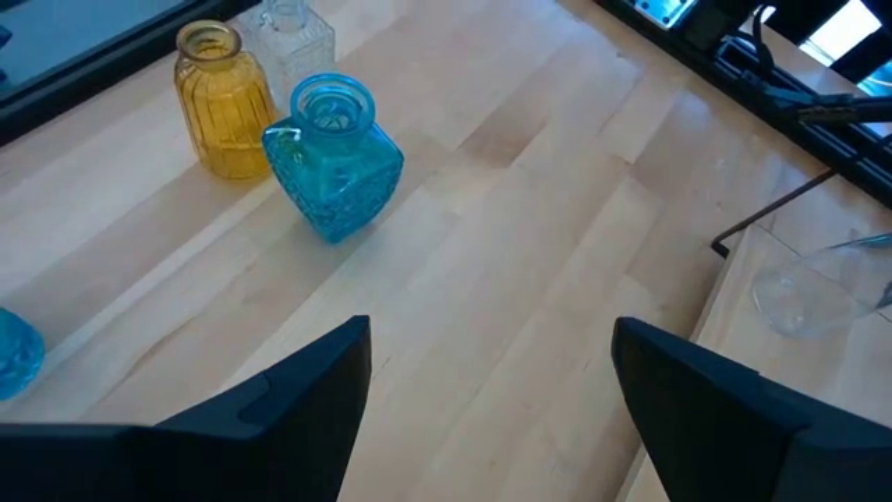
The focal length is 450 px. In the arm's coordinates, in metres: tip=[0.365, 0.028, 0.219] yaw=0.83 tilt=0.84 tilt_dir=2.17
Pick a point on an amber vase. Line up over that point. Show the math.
Amber vase: pixel (218, 71)
Where the gripper would land: (384, 427)
Offset right in the picture ≈ -0.129 m
Offset up in the picture ≈ 0.195 m
Picture right, in the arm's axes = (cos(yaw), sin(yaw)) = (cos(0.83), sin(0.83)) = (0.675, 0.738)
Picture up, in the arm's axes = (-sin(yaw), cos(yaw)) = (-0.738, 0.675)
Move = offset right · picture right + offset up · picture up = -0.129 · (0.675, 0.738) + 0.195 · (-0.738, 0.675) = (-0.231, 0.036) m
New position = tip + move = (0.365, 0.028) + (-0.231, 0.036) = (0.134, 0.064) m
Length of the move = √((-0.231)² + 0.036²) = 0.234 m
Lined up before the move (within 0.02 m)? 0.234 ≥ 0.02, so no
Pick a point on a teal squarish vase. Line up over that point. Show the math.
Teal squarish vase: pixel (332, 154)
Where the gripper would land: (384, 427)
Offset right in the picture ≈ -0.052 m
Offset up in the picture ≈ 0.142 m
Picture right, in the arm's axes = (cos(yaw), sin(yaw)) = (cos(0.83), sin(0.83)) = (0.675, 0.738)
Picture up, in the arm's axes = (-sin(yaw), cos(yaw)) = (-0.738, 0.675)
Move = offset right · picture right + offset up · picture up = -0.052 · (0.675, 0.738) + 0.142 · (-0.738, 0.675) = (-0.140, 0.057) m
New position = tip + move = (0.365, 0.028) + (-0.140, 0.057) = (0.225, 0.085) m
Length of the move = √((-0.140)² + 0.057²) = 0.151 m
Lined up before the move (within 0.02 m)? 0.151 ≥ 0.02, so no
